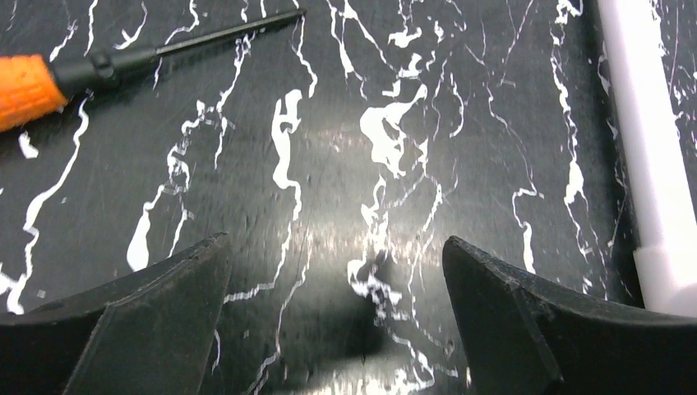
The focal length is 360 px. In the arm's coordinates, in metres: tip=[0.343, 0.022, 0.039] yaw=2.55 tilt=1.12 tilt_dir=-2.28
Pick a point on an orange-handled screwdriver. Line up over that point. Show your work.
Orange-handled screwdriver: pixel (39, 84)
Where the gripper would land: (324, 248)
Gap right in the image ≈ -0.121 m
Gap up in the image ≈ 0.061 m
Image right, in the arm's axes = (cos(yaw), sin(yaw)) = (cos(2.55), sin(2.55)) = (-0.830, 0.558)
Image up, in the arm's axes = (-sin(yaw), cos(yaw)) = (-0.558, -0.830)
Move = gap right × image right + gap up × image up = -0.121 × (-0.830, 0.558) + 0.061 × (-0.558, -0.830) = (0.066, -0.118) m
Goal = tip + move = (0.343, 0.022) + (0.066, -0.118) = (0.409, -0.096) m
Distance to move = √(0.066² + (-0.118)²) = 0.135 m
Lined up before moving (within 0.02 m)? 0.135 ≥ 0.02, so no
